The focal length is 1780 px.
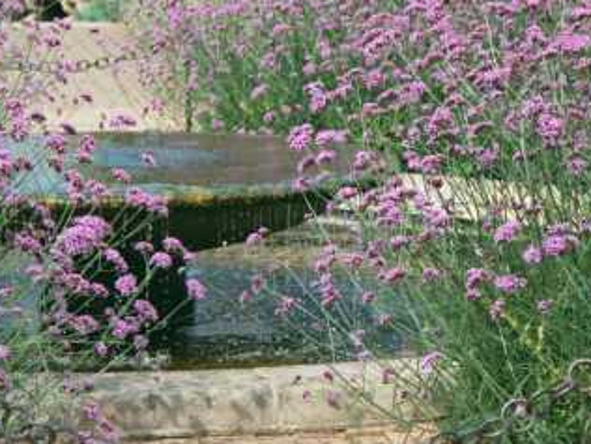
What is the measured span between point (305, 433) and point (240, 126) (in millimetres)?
6118

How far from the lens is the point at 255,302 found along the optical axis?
8.70 m

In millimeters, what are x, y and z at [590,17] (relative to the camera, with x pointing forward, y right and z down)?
(5600, 928, -642)

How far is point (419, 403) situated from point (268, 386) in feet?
2.01

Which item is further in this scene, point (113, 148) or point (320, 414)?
point (113, 148)

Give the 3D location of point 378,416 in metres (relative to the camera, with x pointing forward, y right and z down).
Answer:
(6.21, 0.29, 0.68)

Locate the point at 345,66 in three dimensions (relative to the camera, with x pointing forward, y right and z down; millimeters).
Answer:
(10514, 294, -919)

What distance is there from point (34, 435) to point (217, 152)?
4.37 meters

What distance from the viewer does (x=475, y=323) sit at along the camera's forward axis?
5.57m

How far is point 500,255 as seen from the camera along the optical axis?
18.3 ft

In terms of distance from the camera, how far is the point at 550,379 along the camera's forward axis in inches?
210

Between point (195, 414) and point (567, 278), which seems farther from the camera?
point (195, 414)

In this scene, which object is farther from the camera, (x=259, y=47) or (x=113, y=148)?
(x=259, y=47)

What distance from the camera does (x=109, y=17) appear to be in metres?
20.6

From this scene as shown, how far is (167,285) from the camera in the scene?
8.07m

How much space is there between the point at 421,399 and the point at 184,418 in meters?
0.85

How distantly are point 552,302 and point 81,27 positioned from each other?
13.4 m

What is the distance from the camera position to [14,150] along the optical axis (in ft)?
27.7

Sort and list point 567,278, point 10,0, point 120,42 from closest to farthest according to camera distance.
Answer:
1. point 567,278
2. point 10,0
3. point 120,42

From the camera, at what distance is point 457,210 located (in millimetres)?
6051

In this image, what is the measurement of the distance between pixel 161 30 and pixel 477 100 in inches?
282

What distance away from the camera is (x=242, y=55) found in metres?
12.2

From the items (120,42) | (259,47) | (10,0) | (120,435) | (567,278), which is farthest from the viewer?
(120,42)
